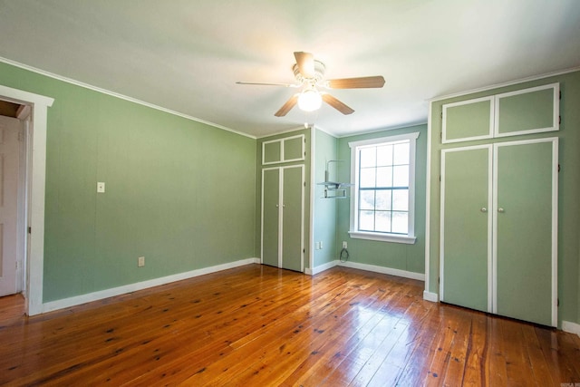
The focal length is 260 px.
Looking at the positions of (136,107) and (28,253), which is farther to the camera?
(136,107)

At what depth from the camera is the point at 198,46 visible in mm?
2049

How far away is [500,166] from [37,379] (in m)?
4.18

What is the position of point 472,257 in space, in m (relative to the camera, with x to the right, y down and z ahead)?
(1.97, 0.69, 2.78)

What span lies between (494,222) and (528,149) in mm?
773

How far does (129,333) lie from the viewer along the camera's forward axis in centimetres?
224

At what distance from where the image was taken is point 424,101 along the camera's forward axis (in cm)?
312

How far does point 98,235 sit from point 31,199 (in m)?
0.68

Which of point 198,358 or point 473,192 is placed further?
point 473,192

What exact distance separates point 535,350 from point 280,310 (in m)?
2.17

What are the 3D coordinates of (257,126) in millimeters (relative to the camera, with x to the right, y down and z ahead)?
(-530, -1105, 4238)

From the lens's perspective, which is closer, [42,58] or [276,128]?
[42,58]

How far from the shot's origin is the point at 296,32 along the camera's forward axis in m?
1.85

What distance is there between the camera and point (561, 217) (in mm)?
2369

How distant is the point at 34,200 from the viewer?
247 centimetres

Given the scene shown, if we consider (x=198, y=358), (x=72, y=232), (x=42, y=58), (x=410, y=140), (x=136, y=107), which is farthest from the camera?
(x=410, y=140)

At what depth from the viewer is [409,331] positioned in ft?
7.68

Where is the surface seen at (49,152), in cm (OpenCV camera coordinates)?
(-241, -41, 257)

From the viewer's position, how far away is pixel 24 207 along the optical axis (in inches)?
125

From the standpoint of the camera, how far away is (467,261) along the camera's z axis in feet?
9.22

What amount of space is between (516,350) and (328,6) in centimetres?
292

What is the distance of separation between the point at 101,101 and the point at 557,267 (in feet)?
16.3

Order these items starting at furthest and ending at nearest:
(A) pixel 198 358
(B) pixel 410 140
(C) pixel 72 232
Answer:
(B) pixel 410 140 → (C) pixel 72 232 → (A) pixel 198 358
